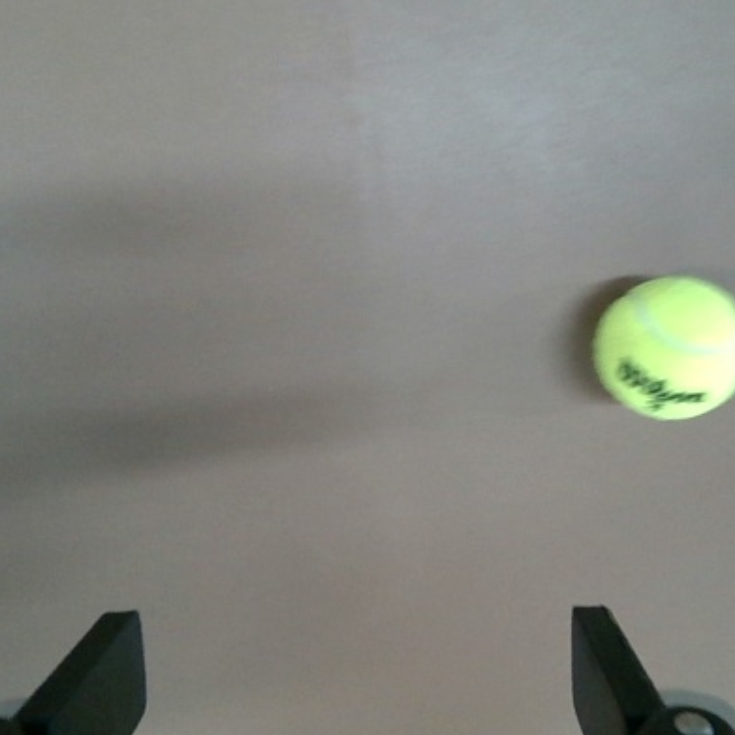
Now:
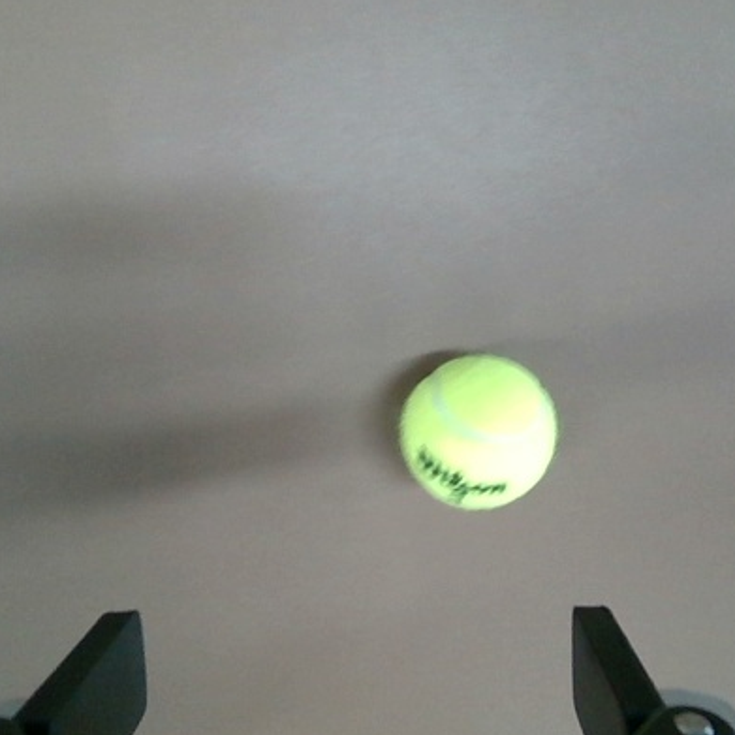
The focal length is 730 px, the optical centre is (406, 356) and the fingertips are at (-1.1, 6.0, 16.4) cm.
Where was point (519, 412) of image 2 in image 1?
[722, 326]
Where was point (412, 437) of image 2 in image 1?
[610, 350]
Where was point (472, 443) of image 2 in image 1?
[676, 354]
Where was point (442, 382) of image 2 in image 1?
[644, 299]
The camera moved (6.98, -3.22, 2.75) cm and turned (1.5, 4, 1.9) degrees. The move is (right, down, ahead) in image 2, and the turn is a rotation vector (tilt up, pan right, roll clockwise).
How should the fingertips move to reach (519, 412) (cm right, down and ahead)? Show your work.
In image 1: (722, 326)
Lens distortion: small
Corrected for the turn = (722, 326) rotated by (-1.5, -4, -1.9) degrees = (662, 336)
Disparity in x = 662 − 519 = 143 px
Pixels from centre = 662 − 406 = 256 px
Depth = (focal length × move right − pixels from centre × move ahead) / disparity = (730 × 6.98 − 256 × 2.75) / 143 = (5095.4 − 704) / 143 = 4391.4 / 143 = 30.7 cm
Right of the camera = (x − centre x) × depth / focal length = (519 − 406) × 30.7 / 730 = 4.8 cm
Down from the camera = (y − centre y) × depth / focal length = (412 − 356) × 30.7 / 730 = 2.4 cm
From the fingertips = (right, down, depth) − fingertips = (4.8, 2.4, 30.7) − (-1.1, 6.0, 16.4) = (5.9, -3.6, 14.3) cm
Between the fingers? no
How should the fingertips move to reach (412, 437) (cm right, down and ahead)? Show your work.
In image 1: (610, 350)
Lens distortion: small
Corrected for the turn = (610, 350) rotated by (-1.5, -4, -1.9) degrees = (556, 363)
Disparity in x = 556 − 412 = 144 px
Pixels from centre = 556 − 406 = 150 px
Depth = (focal length × move right − pixels from centre × move ahead) / disparity = (730 × 6.98 − 150 × 2.75) / 144 = (5095.4 − 412.5) / 144 = 4682.9 / 144 = 32.5 cm
Right of the camera = (x − centre x) × depth / focal length = (412 − 406) × 32.5 / 730 = 0.3 cm
Down from the camera = (y − centre y) × depth / focal length = (437 − 356) × 32.5 / 730 = 3.6 cm
From the fingertips = (right, down, depth) − fingertips = (0.3, 3.6, 32.5) − (-1.1, 6.0, 16.4) = (1.4, -2.4, 16.1) cm
Between the fingers? no
